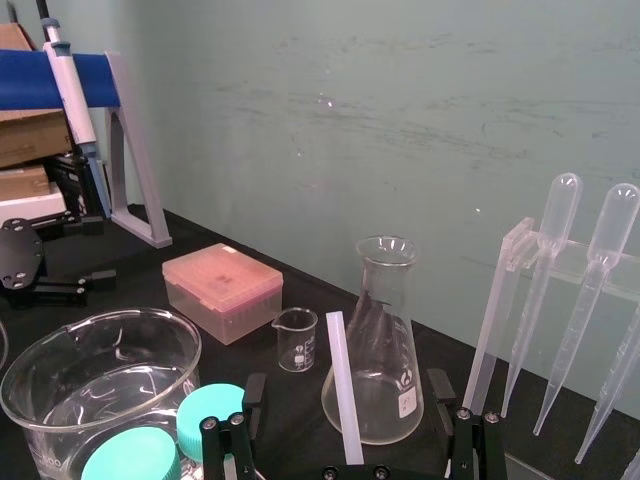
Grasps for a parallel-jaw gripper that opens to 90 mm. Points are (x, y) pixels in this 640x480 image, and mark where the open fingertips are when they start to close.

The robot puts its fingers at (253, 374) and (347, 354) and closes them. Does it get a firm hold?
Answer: No

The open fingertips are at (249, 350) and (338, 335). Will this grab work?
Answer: Yes

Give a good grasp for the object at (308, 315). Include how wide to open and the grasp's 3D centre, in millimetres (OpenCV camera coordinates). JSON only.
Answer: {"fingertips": [[262, 344], [327, 342]], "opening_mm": 62, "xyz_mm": [-28, 94, 382]}

